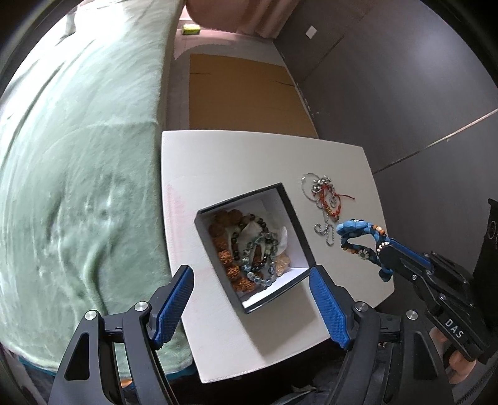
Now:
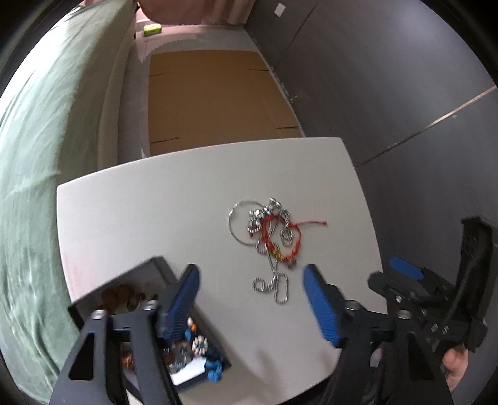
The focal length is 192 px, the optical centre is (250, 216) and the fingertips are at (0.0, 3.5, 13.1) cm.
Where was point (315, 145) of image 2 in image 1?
[345, 149]
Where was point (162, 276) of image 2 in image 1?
[282, 200]
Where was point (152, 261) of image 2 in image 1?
[274, 187]
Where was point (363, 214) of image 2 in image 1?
[376, 202]
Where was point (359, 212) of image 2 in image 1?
[374, 200]
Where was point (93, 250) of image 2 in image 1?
[199, 185]
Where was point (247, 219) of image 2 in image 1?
[312, 184]
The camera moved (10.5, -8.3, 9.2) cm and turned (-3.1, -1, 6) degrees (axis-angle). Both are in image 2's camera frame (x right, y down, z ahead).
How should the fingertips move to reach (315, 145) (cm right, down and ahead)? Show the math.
Same point in image 1: (345, 149)
Lens distortion: too large to triangulate
Depth ≈ 26.4 cm
Right of the camera ≈ 9.7 cm
Down from the camera ≈ -10.6 cm
Offset = (right, down, depth) - fingertips = (9.7, -10.6, 26.4) - (0.0, 3.5, 13.1) = (9.7, -14.1, 13.3) cm
Is that point where the fingertips would close? no
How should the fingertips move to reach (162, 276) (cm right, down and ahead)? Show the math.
Same point in image 1: (282, 200)
Lens distortion: too large to triangulate
Depth ≈ 12.9 cm
Right of the camera ≈ -6.6 cm
Down from the camera ≈ 4.5 cm
Offset = (right, down, depth) - fingertips = (-6.6, 4.5, 12.9) - (0.0, 3.5, 13.1) = (-6.6, 1.0, -0.2) cm
Is that point where the fingertips would close? no
